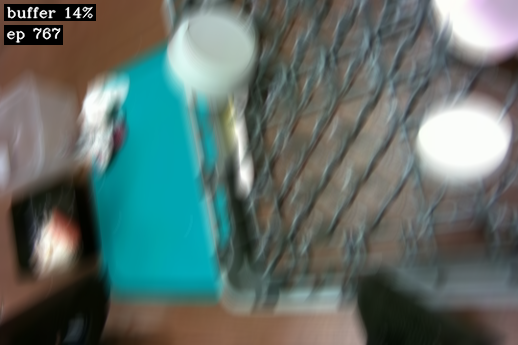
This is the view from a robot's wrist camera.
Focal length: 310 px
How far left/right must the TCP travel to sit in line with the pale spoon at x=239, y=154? Right by 0.8 centimeters
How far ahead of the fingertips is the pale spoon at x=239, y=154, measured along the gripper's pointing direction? 31.2 centimeters
